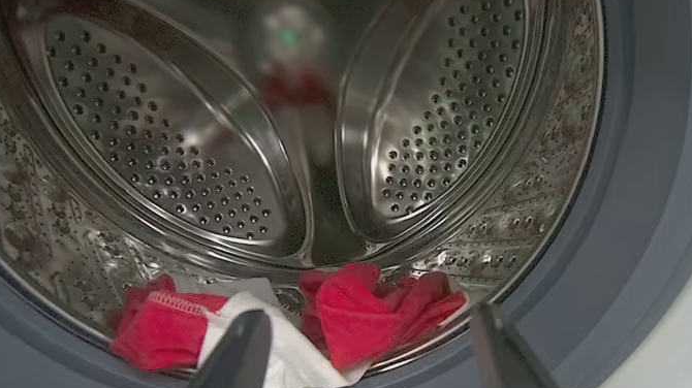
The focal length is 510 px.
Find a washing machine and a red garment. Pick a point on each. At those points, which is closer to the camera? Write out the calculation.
Washing machine: at (641, 96), depth ≈ 17.6 cm
Red garment: at (367, 315), depth ≈ 27.2 cm
Depths: 17.6 < 27.2
Closer: washing machine
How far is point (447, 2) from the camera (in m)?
0.439
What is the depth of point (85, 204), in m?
0.463
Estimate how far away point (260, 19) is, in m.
0.449
